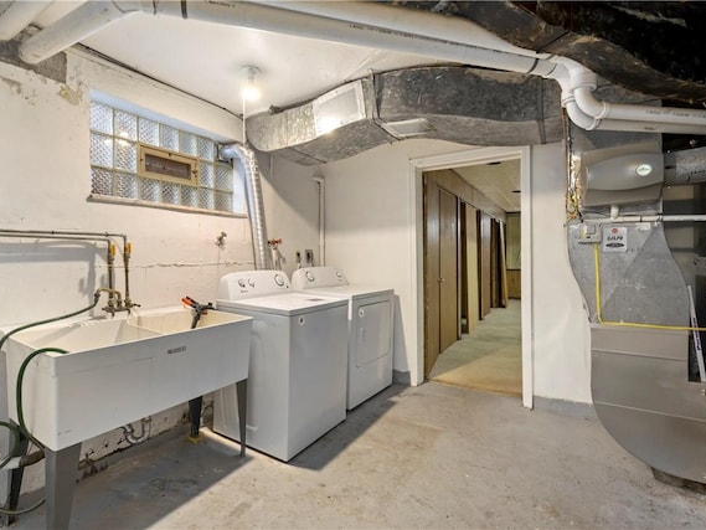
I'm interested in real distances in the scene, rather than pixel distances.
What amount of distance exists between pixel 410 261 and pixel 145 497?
8.17ft

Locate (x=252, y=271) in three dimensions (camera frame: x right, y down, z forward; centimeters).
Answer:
(-80, 5, 285)

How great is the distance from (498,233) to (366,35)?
802 centimetres

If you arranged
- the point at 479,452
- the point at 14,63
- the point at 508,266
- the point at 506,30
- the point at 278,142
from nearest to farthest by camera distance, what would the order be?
1. the point at 506,30
2. the point at 14,63
3. the point at 479,452
4. the point at 278,142
5. the point at 508,266

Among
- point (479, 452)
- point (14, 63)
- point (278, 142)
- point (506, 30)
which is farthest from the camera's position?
point (278, 142)

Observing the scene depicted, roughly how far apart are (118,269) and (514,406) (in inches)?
117

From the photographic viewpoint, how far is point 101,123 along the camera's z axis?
211 centimetres

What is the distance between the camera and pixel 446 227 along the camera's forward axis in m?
4.37

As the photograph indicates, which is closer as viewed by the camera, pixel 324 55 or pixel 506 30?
pixel 506 30

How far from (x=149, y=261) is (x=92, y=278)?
342 millimetres

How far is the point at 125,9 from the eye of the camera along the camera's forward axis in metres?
1.31

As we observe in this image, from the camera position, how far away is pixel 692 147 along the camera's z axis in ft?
7.06

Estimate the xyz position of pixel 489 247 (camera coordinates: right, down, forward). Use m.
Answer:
(2.77, -0.36, 7.58)

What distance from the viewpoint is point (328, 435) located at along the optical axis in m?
2.41

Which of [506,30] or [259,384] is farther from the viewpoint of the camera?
[259,384]

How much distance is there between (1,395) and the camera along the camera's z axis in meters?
1.64

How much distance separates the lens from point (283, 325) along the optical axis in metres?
2.10

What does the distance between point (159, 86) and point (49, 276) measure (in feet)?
4.42

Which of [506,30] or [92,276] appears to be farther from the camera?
[92,276]

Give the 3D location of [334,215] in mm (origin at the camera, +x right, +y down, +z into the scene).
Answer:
(-195, -504, 3686)

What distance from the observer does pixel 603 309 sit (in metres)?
2.08

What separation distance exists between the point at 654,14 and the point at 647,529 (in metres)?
2.21

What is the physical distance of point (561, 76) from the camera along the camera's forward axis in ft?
5.74
